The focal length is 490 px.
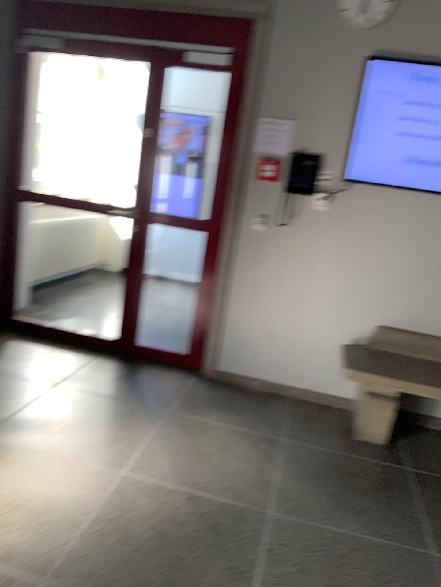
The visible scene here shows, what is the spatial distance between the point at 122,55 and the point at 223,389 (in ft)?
7.76

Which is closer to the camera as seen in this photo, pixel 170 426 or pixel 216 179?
pixel 170 426

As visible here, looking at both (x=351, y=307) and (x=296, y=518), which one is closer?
(x=296, y=518)

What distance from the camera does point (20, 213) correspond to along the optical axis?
3748mm

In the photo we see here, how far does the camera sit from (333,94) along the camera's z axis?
304 cm

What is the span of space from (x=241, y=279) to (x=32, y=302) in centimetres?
239

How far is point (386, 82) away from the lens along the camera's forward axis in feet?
9.53

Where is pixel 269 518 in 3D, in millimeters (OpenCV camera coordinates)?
(204, 981, 2137)

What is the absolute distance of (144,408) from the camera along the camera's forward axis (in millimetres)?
2947

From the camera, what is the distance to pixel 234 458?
2.56m

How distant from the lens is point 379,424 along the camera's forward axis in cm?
289

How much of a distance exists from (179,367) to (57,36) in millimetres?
2448

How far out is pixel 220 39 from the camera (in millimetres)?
3143

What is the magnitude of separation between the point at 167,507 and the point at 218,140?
2.25 m

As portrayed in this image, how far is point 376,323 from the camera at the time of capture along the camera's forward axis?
3238 millimetres

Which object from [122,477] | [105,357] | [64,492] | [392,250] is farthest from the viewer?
[105,357]

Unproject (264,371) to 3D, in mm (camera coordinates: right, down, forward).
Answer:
(299, 560, 3465)

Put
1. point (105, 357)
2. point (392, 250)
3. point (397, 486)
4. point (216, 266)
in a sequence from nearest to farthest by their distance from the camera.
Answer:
point (397, 486) → point (392, 250) → point (216, 266) → point (105, 357)

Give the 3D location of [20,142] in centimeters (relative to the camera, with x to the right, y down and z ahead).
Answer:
(-149, -111, 366)

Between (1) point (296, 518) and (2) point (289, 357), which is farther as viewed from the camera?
(2) point (289, 357)

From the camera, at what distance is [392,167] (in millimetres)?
2982

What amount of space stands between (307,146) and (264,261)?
785mm

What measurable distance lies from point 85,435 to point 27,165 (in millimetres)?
2271
